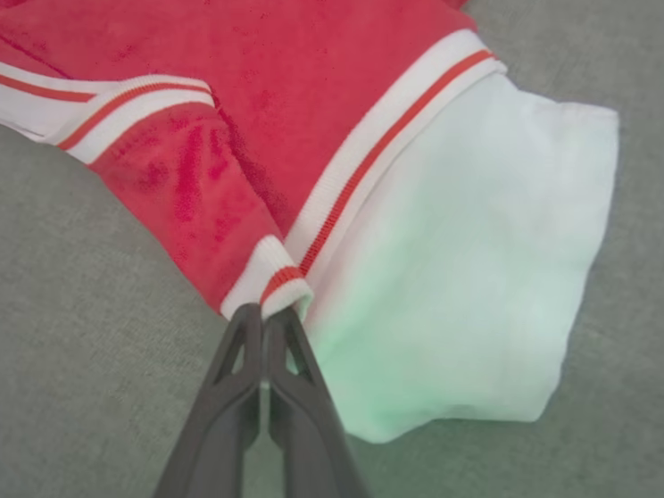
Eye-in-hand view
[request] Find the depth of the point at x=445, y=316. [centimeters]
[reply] 14.1cm.
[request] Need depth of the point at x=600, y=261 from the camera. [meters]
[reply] 0.164m.
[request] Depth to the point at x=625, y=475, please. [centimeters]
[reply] 15.6cm.
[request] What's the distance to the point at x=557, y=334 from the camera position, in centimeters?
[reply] 15.2cm.
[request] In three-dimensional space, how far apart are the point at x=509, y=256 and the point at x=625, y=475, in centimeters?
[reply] 8.0cm.
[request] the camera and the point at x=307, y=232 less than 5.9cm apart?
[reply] No.
